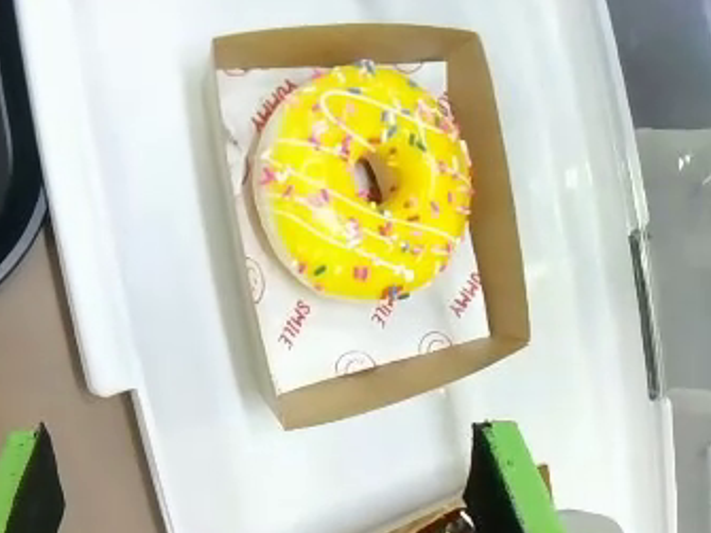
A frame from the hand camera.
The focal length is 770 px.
what depth is the yellow donut seen at x=366, y=187 at
0.289m.
I'm trying to tell which is farther from the camera, the spot at x=434, y=300 or the spot at x=183, y=274.
The spot at x=434, y=300.
If I'm looking through this camera, how far away is the spot at x=238, y=251?
0.278m.
